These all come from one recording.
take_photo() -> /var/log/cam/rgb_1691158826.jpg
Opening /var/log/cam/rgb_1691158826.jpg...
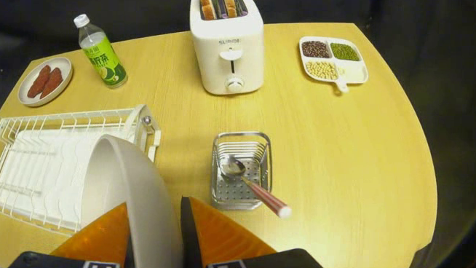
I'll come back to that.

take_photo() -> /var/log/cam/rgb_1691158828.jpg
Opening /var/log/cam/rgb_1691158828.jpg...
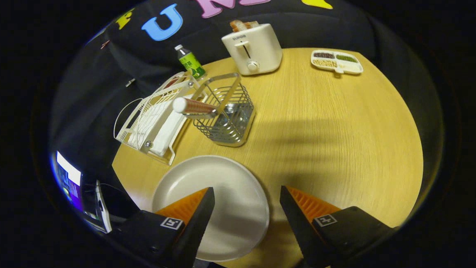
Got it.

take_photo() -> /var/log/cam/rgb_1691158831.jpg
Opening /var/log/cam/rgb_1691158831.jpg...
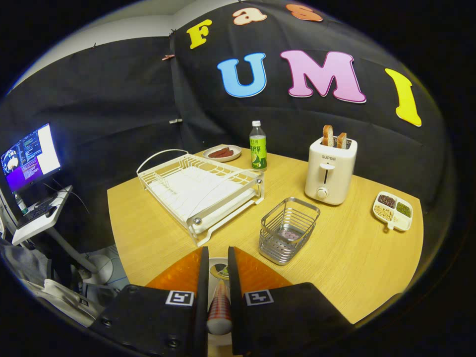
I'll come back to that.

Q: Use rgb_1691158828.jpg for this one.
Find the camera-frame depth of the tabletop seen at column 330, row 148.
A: Roughly 163 mm.
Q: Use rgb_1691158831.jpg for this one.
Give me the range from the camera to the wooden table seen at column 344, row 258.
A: Roughly 232 mm.
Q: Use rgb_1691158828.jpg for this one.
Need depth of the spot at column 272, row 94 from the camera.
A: Roughly 287 mm.
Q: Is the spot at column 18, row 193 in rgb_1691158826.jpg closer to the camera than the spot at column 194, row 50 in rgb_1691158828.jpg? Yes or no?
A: Yes.
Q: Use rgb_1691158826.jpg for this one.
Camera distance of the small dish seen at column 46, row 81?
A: Roughly 488 mm.
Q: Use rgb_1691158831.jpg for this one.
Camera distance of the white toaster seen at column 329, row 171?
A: Roughly 347 mm.
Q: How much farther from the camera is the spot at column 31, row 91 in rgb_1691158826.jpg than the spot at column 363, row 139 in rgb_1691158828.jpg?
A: 332 mm.
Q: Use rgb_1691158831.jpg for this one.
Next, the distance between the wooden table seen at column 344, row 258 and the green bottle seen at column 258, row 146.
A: Roughly 466 mm.
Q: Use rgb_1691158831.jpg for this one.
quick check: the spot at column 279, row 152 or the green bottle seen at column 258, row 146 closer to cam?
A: The green bottle seen at column 258, row 146.
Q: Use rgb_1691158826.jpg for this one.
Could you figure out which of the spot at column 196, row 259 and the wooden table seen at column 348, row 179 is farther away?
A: The wooden table seen at column 348, row 179.
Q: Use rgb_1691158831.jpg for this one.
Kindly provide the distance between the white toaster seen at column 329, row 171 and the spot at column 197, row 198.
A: Roughly 378 mm.
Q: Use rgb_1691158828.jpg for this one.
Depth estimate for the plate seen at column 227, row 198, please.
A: Roughly 185 mm.
